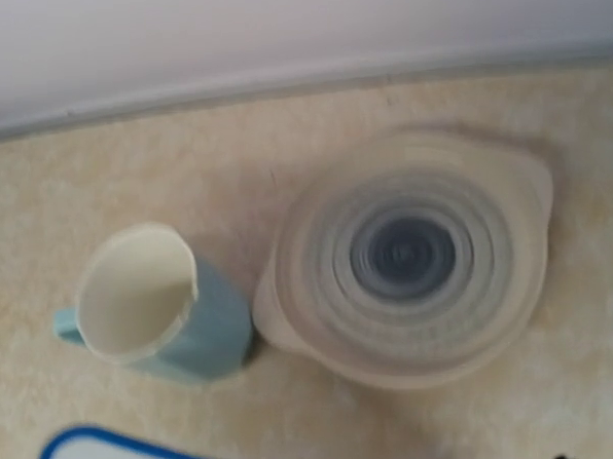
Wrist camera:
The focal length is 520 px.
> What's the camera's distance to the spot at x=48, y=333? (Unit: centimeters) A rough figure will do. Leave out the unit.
43
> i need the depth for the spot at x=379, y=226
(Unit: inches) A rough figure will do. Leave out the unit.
15
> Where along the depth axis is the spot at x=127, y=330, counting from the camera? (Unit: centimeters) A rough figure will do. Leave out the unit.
32
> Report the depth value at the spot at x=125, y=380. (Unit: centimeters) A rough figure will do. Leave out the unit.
39
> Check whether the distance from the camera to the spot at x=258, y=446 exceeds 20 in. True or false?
false
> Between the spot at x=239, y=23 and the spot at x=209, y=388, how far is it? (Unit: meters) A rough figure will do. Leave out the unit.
0.32
